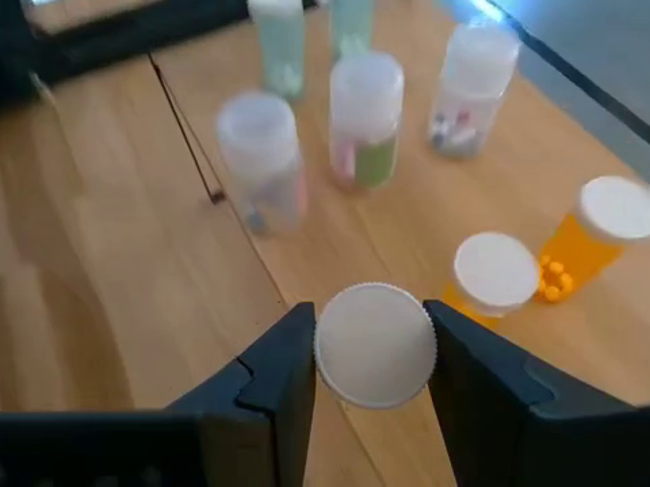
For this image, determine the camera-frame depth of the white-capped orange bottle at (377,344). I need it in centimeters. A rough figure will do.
9

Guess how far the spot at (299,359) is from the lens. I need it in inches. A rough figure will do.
3

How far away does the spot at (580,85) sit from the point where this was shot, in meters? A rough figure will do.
1.62

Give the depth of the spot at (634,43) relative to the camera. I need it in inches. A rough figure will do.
68

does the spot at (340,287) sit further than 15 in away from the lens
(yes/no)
No

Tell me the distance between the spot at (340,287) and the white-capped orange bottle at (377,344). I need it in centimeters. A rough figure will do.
11

